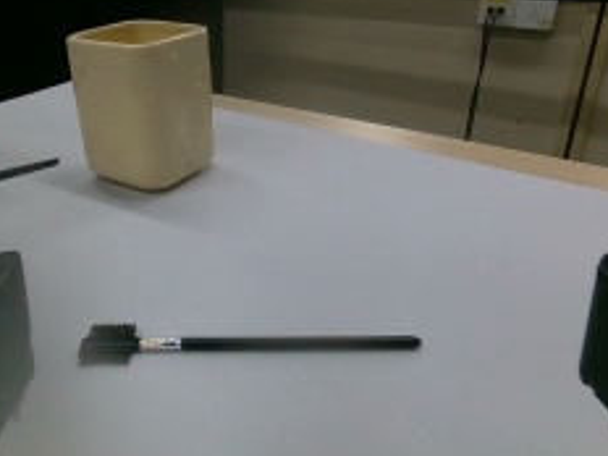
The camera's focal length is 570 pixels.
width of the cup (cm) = 9.6
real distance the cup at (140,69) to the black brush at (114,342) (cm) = 19.0
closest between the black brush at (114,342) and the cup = black brush
